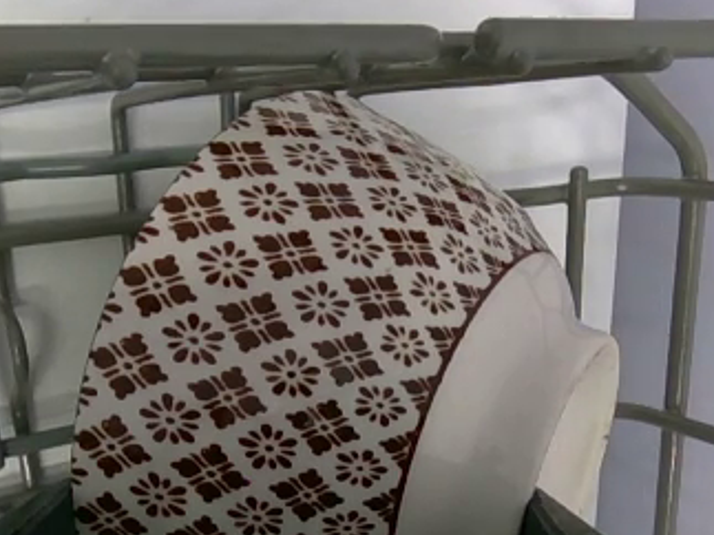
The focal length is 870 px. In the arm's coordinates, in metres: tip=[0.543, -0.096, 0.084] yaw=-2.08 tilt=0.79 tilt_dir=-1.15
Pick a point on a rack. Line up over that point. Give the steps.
Rack: pixel (155, 47)
Where the gripper would land: (294, 504)
Offset right in the picture: about -0.030 m
Offset up in the picture: about 0.069 m
Picture right, in the arm's axes = (cos(yaw), sin(yaw)) = (cos(-2.08), sin(-2.08)) = (-0.487, -0.873)
Picture up, in the arm's axes = (-sin(yaw), cos(yaw)) = (0.873, -0.487)
Move = offset right * picture right + offset up * picture up = -0.030 * (-0.487, -0.873) + 0.069 * (0.873, -0.487) = (0.075, -0.007) m
Target = tip + move = (0.543, -0.096) + (0.075, -0.007) = (0.618, -0.103) m
Distance to move = sqrt(0.075^2 + (-0.007)^2) = 0.075 m
Lined up before moving (within 0.02 m)? 0.075 >= 0.02, so no
